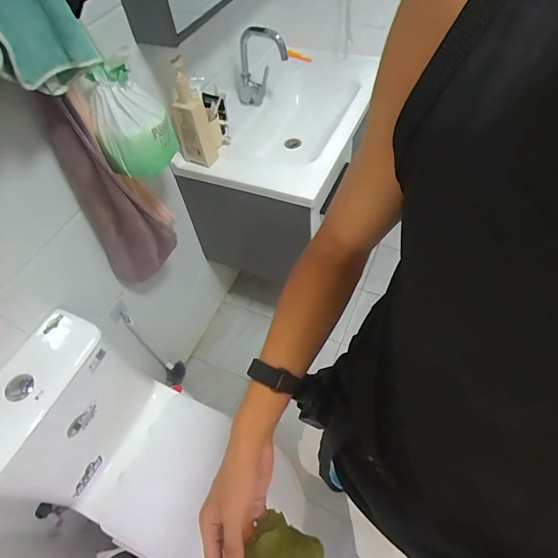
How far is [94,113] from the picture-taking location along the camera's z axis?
0.767 metres

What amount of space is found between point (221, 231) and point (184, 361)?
63.6 centimetres

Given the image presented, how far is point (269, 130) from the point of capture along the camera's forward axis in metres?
1.382

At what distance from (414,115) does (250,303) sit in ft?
5.459

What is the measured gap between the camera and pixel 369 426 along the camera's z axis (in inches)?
15.73

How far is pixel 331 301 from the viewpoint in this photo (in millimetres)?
443

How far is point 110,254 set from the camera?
1.013 m

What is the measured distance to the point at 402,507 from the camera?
39.5 cm

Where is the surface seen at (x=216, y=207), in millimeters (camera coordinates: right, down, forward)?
(-230, -263, 1362)

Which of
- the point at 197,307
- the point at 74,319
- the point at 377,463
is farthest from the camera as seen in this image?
the point at 197,307

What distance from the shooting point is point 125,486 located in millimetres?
997

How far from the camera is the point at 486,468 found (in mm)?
274

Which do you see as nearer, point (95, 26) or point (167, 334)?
point (95, 26)

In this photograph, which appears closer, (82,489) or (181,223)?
(82,489)

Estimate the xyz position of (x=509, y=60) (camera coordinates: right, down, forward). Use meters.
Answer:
(0.107, -0.101, 0.172)

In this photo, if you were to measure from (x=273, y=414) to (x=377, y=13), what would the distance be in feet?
4.860

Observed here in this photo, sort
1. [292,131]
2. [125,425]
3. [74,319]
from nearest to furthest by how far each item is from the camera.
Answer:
[74,319] → [125,425] → [292,131]

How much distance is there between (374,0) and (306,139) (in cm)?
50.8

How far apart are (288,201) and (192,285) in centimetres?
67.0

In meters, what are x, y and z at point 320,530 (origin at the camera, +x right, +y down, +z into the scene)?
(0.144, 0.874, 1.292)

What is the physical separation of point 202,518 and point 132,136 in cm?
74.4

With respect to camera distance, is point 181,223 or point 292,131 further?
point 292,131

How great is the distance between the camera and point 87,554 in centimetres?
121.7
